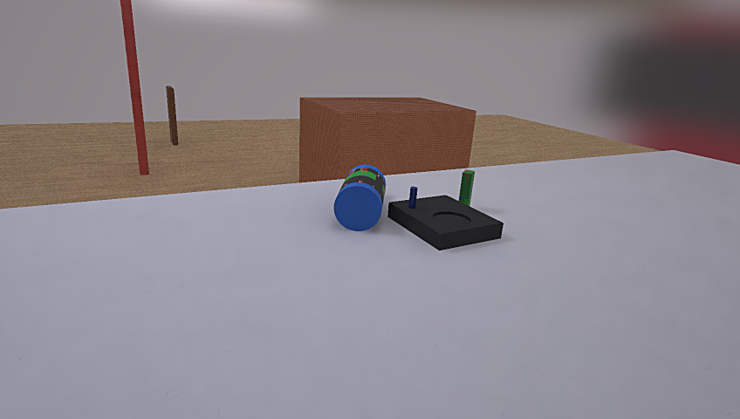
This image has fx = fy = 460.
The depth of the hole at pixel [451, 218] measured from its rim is 0.004 m.
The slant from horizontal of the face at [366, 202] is 90°.
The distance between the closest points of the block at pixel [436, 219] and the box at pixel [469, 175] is 0.013 m.
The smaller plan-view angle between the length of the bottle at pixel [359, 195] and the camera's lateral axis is 85°.
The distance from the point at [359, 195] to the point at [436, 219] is 0.097 m.
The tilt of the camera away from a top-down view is 70°.
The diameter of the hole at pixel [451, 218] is 0.046 m.
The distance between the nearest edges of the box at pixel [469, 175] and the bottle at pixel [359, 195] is 0.100 m.
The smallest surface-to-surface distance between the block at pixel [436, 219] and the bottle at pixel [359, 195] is 0.007 m.
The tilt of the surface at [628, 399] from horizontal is 0°.
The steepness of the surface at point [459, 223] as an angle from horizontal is 6°.
